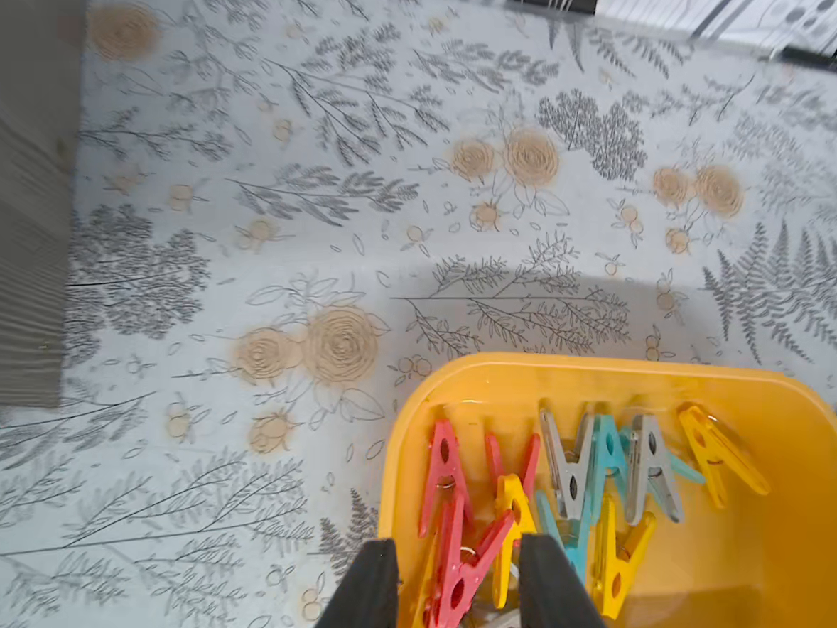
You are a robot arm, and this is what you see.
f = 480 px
Is the storage box at 796,558 leftward or rightward of the gripper? Tell me briefly.
Right!

How far do I shift left or right to line up with the pink clothespin at 459,582? Tell me briefly.
Should be 0.6 cm right.

If we only count the gripper's forward direction, how far is the storage box at 796,558 from the fingertips? Tell me briefly.
Around 11.4 cm forward.

Along the approach direction, how far is the pink clothespin at 459,582 past the fingertips? Tell me briefly.
The pink clothespin at 459,582: 8.3 cm.

Wrist camera view: which way, up or down, to aim the gripper at the storage box at 796,558? Tell me briefly.
Shift down.

Vertically, in the tool's frame, how far is it from the tool tip's line to the pink clothespin at 459,582? Tell me briefly.
13.7 cm down relative to the gripper axis.

